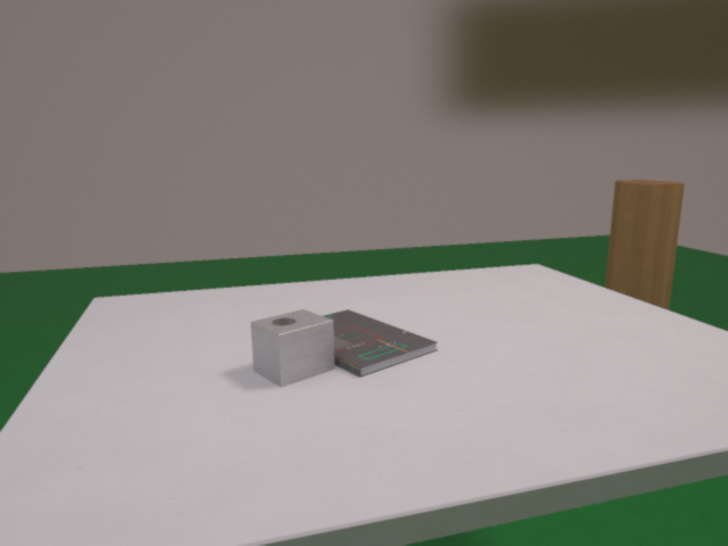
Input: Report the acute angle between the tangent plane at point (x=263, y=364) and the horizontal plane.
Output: 90 degrees
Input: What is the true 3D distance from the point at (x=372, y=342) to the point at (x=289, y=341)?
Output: 14.8cm
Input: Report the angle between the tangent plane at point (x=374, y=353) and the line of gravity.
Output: 90 degrees
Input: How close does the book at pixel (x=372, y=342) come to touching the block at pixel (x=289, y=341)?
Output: 0.9cm
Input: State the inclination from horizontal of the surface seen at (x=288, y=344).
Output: 90 degrees
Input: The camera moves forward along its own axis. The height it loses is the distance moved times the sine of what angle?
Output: 13 degrees
